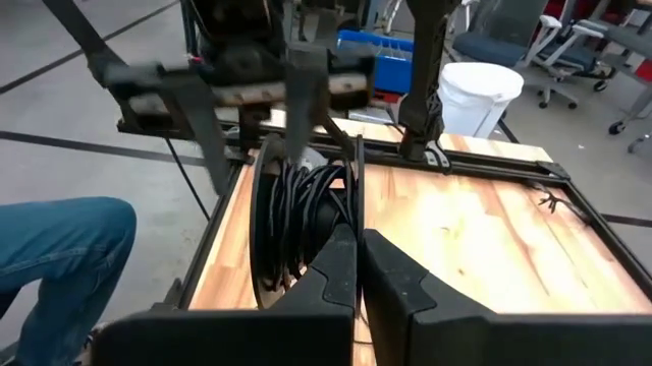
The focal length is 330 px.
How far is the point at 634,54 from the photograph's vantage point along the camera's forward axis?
3.199 metres

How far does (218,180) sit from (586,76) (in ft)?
14.929

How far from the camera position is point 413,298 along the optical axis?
63 millimetres

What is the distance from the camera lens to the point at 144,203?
1.552 m

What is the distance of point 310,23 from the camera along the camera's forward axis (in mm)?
3084

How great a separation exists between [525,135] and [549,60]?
0.960 m

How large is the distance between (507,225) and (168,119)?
2.053 feet

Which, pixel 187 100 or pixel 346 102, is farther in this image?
pixel 346 102

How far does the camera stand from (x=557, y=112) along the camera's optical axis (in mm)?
3125

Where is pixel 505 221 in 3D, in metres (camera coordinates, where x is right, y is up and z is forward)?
(0.351, -0.072, 0.645)

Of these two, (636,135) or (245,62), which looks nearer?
(245,62)

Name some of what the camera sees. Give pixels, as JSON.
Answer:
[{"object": "black cable spool", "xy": [301, 220]}]

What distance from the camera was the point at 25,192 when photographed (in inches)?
58.96

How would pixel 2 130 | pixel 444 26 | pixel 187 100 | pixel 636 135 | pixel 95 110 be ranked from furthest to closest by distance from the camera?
pixel 636 135, pixel 95 110, pixel 2 130, pixel 444 26, pixel 187 100

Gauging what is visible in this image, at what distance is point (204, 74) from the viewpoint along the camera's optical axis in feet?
0.736

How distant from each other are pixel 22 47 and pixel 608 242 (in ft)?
12.317

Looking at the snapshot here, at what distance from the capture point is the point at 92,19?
10.586 feet

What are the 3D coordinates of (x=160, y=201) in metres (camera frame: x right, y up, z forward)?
(-0.805, -0.083, 1.578)
